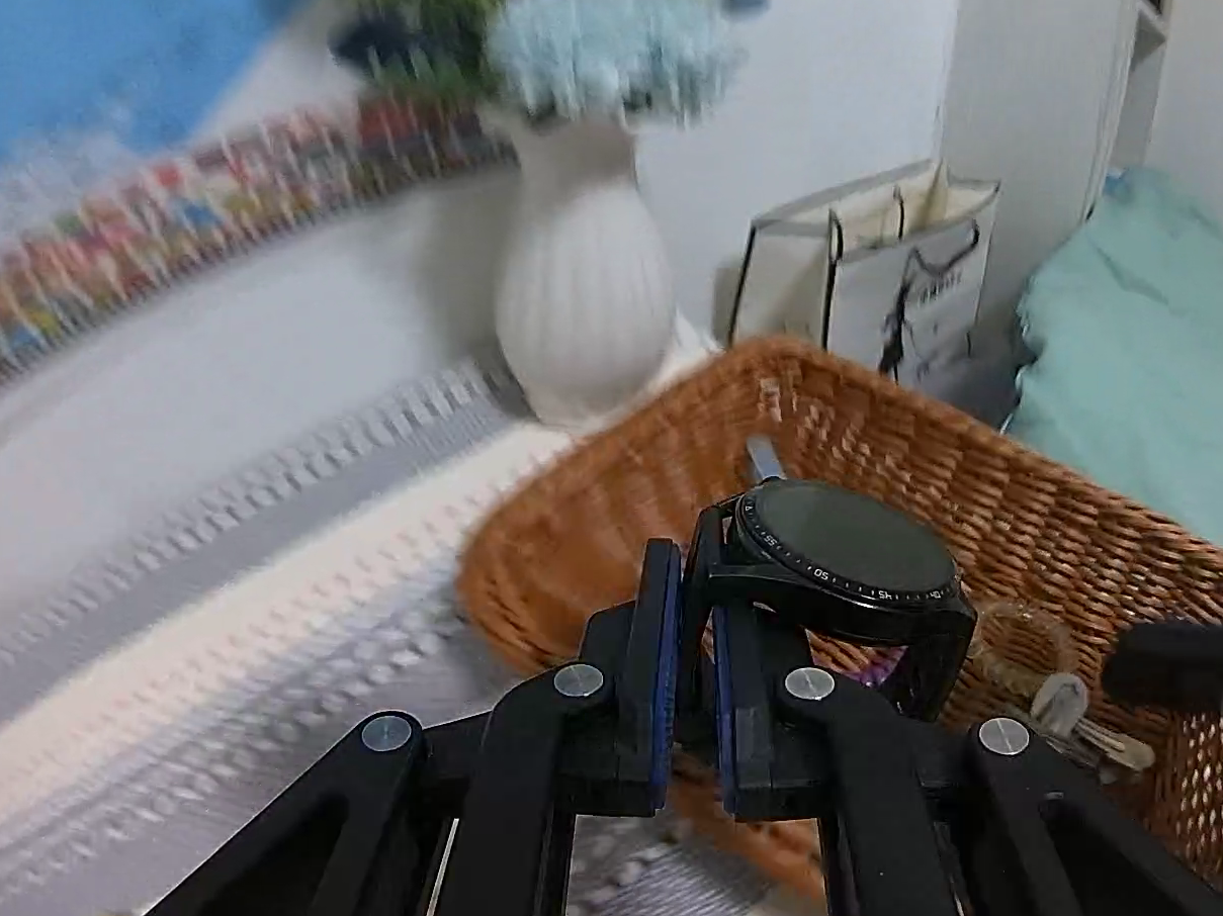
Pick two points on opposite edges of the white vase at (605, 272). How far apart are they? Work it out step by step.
Physical span ≈ 8.1 cm
Opposite edges: (501, 272), (671, 272)
Apparent span = 671 - 501 = 170 px
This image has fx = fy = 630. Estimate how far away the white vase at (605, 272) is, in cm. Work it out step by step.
Depth = focal length · physical span / apparent span = 630 · 8.1 / 170 = 30.0 cm
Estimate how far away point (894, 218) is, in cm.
61.0
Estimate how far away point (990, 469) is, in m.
0.243
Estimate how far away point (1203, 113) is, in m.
0.822
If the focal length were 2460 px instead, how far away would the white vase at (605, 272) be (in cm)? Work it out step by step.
Depth = focal length · physical span / apparent span = 2460 · 8.1 / 170 = 117.2 cm
